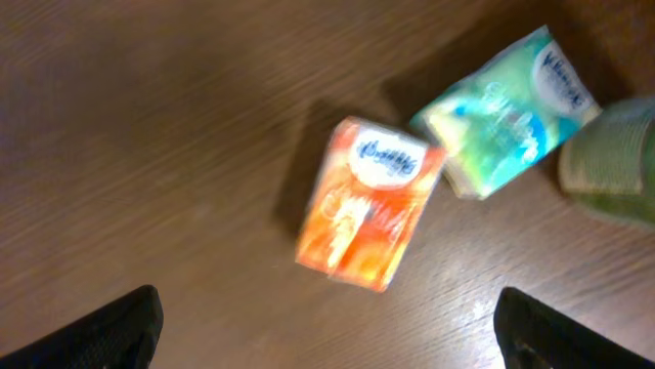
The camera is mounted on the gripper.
Exchanging the orange pack with the mint-green soft packet at (508,113), does the mint-green soft packet at (508,113) travel toward the image's right or left side? left
Suppose a gust pushed the mint-green soft packet at (508,113) leftward in the camera's view. Would that bring it nearer to the orange pack side to side? yes
